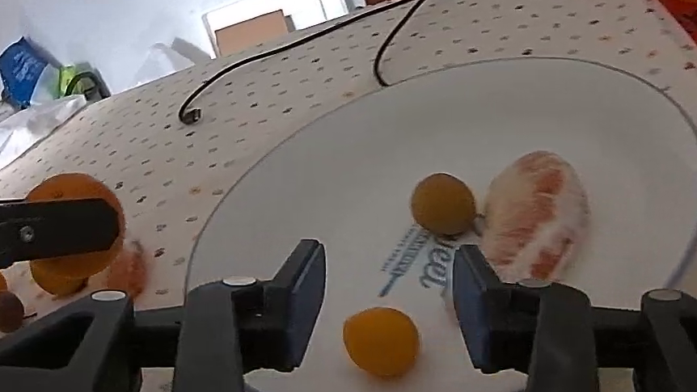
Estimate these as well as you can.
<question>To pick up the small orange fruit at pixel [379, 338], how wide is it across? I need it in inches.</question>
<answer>about 1.0 in</answer>
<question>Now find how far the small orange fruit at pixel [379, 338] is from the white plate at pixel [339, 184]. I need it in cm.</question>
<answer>about 11.2 cm</answer>
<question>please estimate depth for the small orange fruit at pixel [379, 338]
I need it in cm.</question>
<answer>about 18.8 cm</answer>
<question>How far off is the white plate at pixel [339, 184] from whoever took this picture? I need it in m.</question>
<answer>about 0.291 m</answer>
